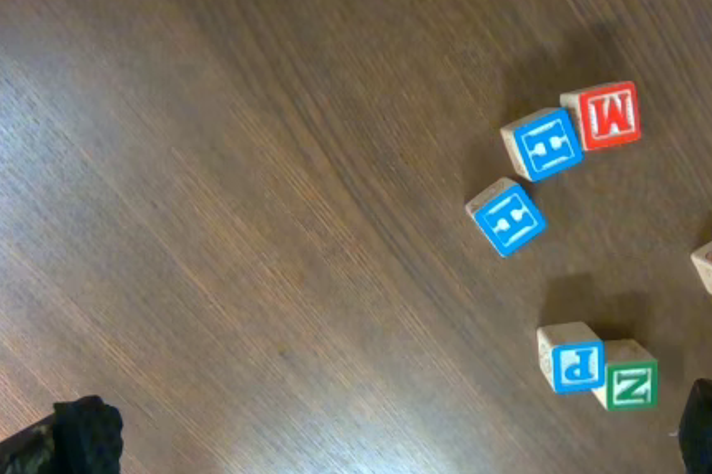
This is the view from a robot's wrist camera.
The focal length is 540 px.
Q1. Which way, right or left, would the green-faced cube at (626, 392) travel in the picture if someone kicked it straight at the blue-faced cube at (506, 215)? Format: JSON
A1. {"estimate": "left"}

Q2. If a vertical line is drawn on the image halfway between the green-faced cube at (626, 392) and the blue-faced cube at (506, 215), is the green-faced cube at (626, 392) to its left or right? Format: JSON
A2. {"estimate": "right"}

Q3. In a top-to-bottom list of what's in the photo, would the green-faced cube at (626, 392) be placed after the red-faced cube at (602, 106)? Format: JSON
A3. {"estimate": "yes"}

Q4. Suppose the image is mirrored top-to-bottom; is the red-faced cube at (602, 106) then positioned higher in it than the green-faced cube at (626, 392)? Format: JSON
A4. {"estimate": "no"}

